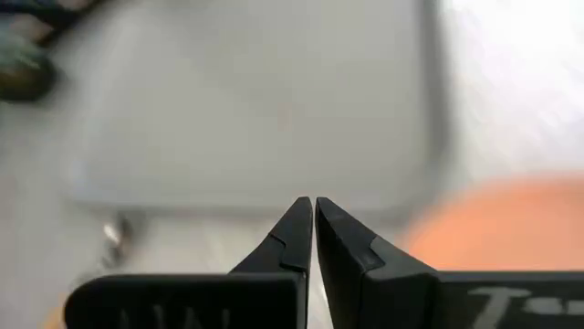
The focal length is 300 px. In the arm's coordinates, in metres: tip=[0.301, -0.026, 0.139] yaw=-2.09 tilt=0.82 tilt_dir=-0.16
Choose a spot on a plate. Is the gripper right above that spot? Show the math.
Plate: pixel (497, 219)
Going straight down, the gripper lands at: (368, 253)
Error right in the image: about 0.088 m
Error up in the image: about 0.016 m
Image right, in the arm's axes = (cos(yaw), sin(yaw)) = (cos(-2.09), sin(-2.09)) = (-0.496, -0.868)
Image up, in the arm's axes = (-sin(yaw), cos(yaw)) = (0.868, -0.496)
Move = error right * image right + error up * image up = 0.088 * (-0.496, -0.868) + 0.016 * (0.868, -0.496) = (-0.030, -0.084) m
New position = tip + move = (0.301, -0.026) + (-0.030, -0.084) = (0.271, -0.110) m
Distance to move = sqrt((-0.030)^2 + (-0.084)^2) = 0.089 m
Lined up (within 0.02 m)? 0.089 >= 0.02, so no
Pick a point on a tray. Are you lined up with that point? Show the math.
Tray: pixel (255, 100)
Going straight down, the gripper lands at: (368, 253)
Error right in the image: about -0.101 m
Error up in the image: about 0.159 m
Image right, in the arm's axes = (cos(yaw), sin(yaw)) = (cos(-2.09), sin(-2.09)) = (-0.496, -0.868)
Image up, in the arm's axes = (-sin(yaw), cos(yaw)) = (0.868, -0.496)
Move = error right * image right + error up * image up = -0.101 * (-0.496, -0.868) + 0.159 * (0.868, -0.496) = (0.188, 0.009) m
New position = tip + move = (0.301, -0.026) + (0.188, 0.009) = (0.489, -0.017) m
Distance to move = sqrt(0.188^2 + 0.009^2) = 0.188 m
Lined up (within 0.02 m)? 0.188 >= 0.02, so no
